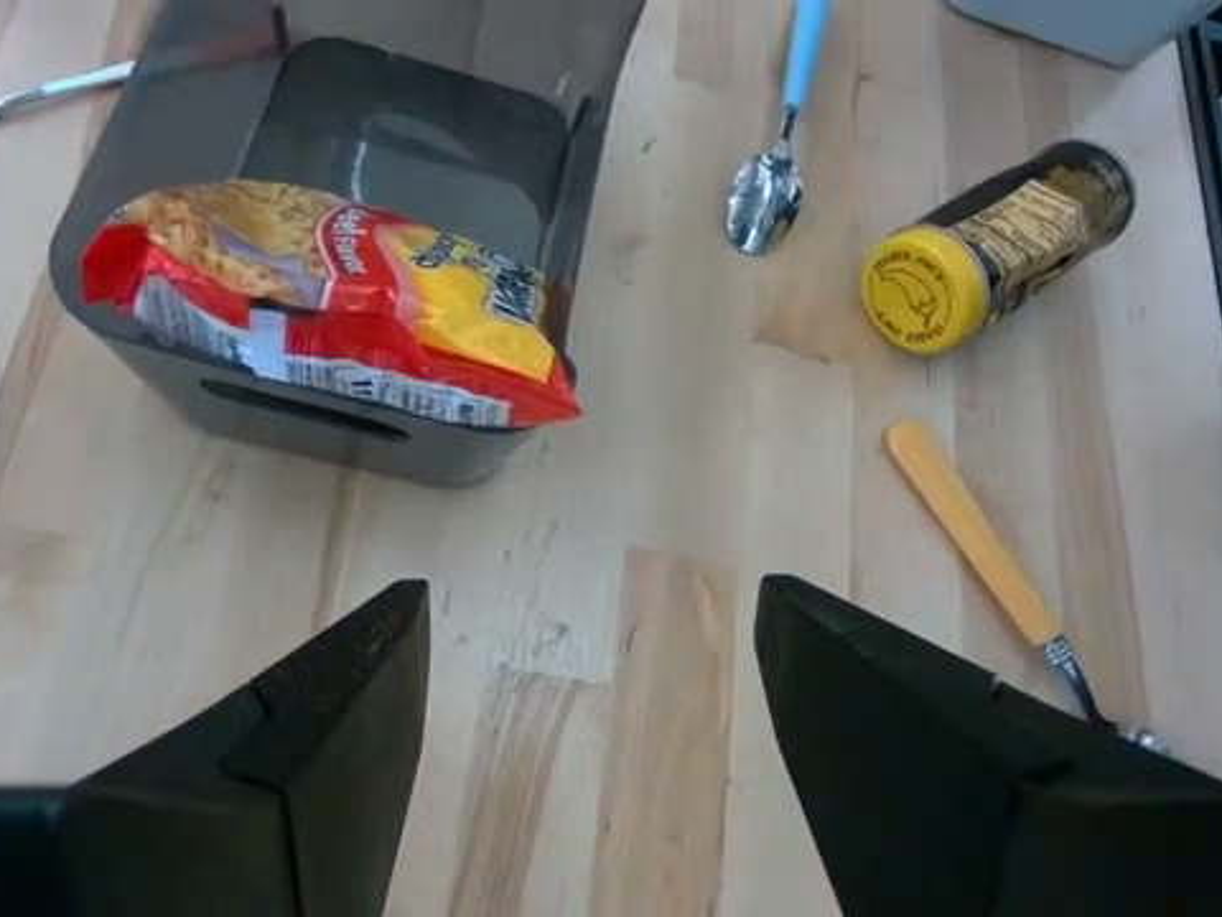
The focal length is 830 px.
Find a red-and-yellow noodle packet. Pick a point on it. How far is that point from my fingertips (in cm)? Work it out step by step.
Where the fingertips would meet: at (597, 610), depth ≈ 11.0 cm
Red-and-yellow noodle packet: at (296, 281), depth ≈ 18.7 cm
Forward = object depth - fingertip depth = 18.7 - 11.0 = 7.7 cm
Right of the fingertips ≈ -6.1 cm
Down from the fingertips ≈ -6.1 cm
Straight-line distance = sqrt(forward^2 + right^2 + down^2) = sqrt(7.7^2 + (-6.1)^2 + (-6.1)^2) = 11.6 cm
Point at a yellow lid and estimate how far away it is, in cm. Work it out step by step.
Position in the image: (925, 281)
Edges: (896, 233), (952, 344)
Size in pixels = sqrt((952 - 896)^2 + (344 - 233)^2) = 124 px
Actual size ≈ 4.8 cm
Depth = focal length * actual size / size in pixels = 830 * 4.8 / 124 = 32.1 cm
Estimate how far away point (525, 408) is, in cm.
19.3
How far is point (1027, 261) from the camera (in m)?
0.310
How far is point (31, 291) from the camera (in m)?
0.285
